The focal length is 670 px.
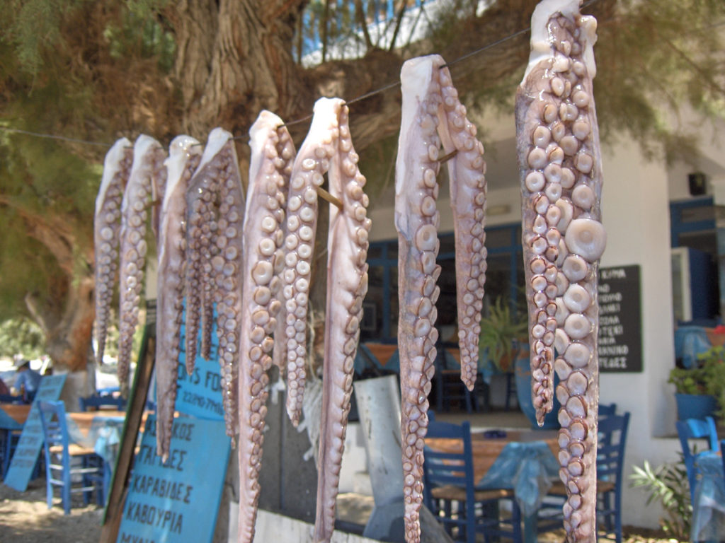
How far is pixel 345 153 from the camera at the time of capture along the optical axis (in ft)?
6.56

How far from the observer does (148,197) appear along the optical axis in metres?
2.60

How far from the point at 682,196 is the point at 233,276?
316 inches

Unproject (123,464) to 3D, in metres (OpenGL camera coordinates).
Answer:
(-1.29, -1.05, -3.60)

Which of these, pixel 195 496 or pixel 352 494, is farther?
pixel 352 494

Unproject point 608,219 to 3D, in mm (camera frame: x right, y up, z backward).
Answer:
(2170, 459, -5875)

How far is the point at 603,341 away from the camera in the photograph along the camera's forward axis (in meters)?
5.79

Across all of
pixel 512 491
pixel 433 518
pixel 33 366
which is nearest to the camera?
pixel 433 518

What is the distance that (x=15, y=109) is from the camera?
3.77 metres

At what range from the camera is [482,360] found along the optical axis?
7.33 meters

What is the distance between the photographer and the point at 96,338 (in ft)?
8.84

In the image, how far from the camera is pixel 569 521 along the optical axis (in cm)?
130

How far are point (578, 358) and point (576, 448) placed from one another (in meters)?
0.18

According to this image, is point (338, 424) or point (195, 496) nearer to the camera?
point (338, 424)

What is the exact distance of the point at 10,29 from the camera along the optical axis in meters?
2.69

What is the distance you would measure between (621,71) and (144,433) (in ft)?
12.7

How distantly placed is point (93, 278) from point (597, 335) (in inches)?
315

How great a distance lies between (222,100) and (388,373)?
5.59 metres

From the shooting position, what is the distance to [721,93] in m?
4.66

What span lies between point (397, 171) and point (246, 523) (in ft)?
3.69

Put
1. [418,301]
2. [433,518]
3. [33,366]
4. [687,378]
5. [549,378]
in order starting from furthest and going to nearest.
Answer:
[33,366] → [687,378] → [433,518] → [418,301] → [549,378]

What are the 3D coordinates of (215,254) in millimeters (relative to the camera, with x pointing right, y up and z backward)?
(-538, 63, -2438)

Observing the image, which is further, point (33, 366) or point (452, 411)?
point (33, 366)
